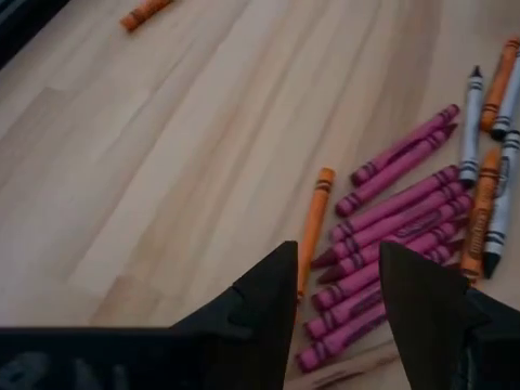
gripper advance to level with the orange wax crayon at pixel x=507, y=60: 15.1 cm
the orange wax crayon at pixel x=507, y=60 left/right from fingers: 11.8 cm right
Aim at the orange wax crayon at pixel x=507, y=60 image vertical direction: Up
